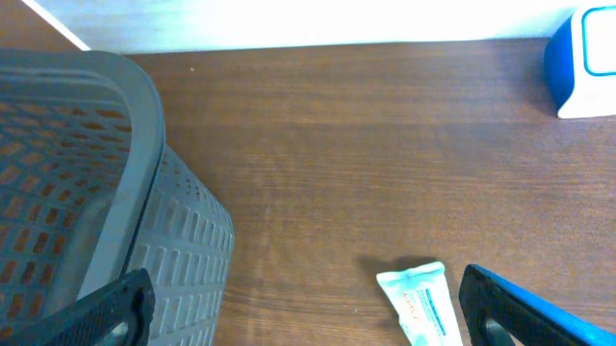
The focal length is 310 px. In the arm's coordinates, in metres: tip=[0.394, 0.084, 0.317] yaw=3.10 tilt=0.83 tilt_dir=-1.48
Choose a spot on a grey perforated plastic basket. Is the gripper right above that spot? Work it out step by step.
Grey perforated plastic basket: pixel (92, 129)
Spot straight below the gripper: (344, 291)
Gap right in the picture ≈ -0.218 m
Gap up in the picture ≈ 0.136 m
Picture right, in the arm's axes = (cos(yaw), sin(yaw)) = (cos(3.10), sin(3.10)) = (-0.999, 0.042)
Picture up, in the arm's axes = (-sin(yaw), cos(yaw)) = (-0.042, -0.999)
Move = gap right × picture right + gap up × picture up = -0.218 × (-0.999, 0.042) + 0.136 × (-0.042, -0.999) = (0.212, -0.145) m
New position = tip + move = (0.394, 0.084) + (0.212, -0.145) = (0.606, -0.061) m
Distance to move = √(0.212² + (-0.145)²) = 0.257 m
Lined up (within 0.02 m)? 0.257 ≥ 0.02, so no
